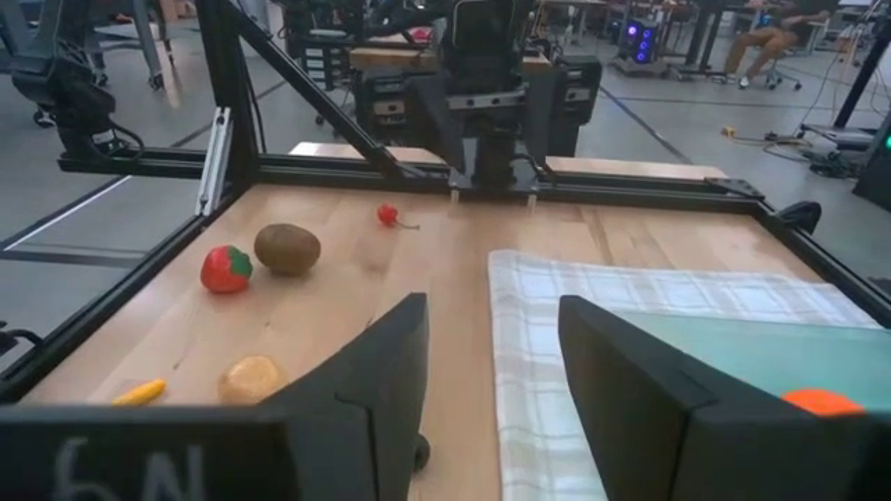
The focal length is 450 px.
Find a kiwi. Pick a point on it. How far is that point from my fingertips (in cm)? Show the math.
Where the fingertips would meet: at (487, 323), depth ~ 10.9 cm
Kiwi: at (286, 244), depth ~ 44.2 cm
Ahead = object depth - fingertip depth = 44.2 - 10.9 = 33.3 cm
Right of the fingertips ~ -16.5 cm
Down from the fingertips ~ -2.1 cm
Total distance = sqrt(ahead**2 + right**2 + down**2) = sqrt(33.3**2 + (-16.5)**2 + (-2.1)**2) = 37.2 cm
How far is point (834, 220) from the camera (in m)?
2.532
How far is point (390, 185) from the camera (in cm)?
64.1
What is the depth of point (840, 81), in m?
3.766
